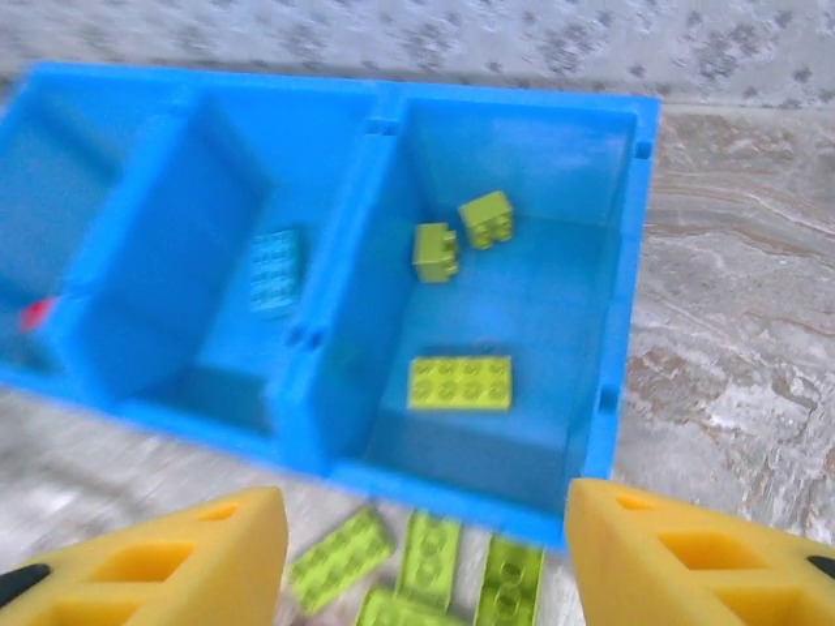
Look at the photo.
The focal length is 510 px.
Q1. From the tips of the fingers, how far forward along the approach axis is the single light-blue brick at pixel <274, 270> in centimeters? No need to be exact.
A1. 29 cm.

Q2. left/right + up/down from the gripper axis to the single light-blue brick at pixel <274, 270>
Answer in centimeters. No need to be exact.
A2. Left: 11 cm, down: 6 cm.

